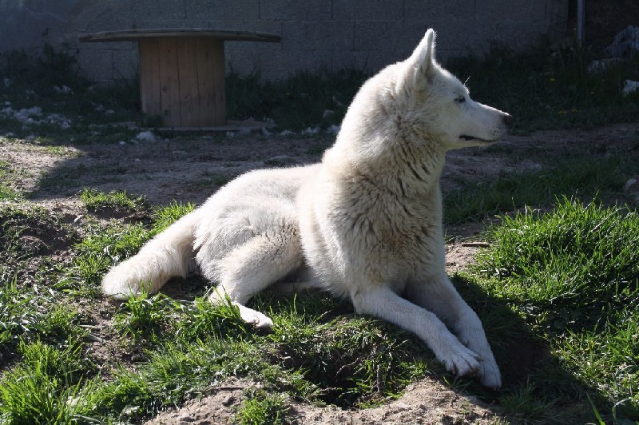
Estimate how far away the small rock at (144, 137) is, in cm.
778.9
